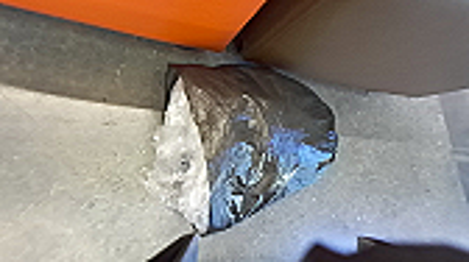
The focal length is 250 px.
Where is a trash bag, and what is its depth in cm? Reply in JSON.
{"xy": [247, 137], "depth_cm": 39.4}
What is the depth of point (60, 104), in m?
0.484
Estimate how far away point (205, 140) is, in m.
0.369
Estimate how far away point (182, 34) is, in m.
0.453
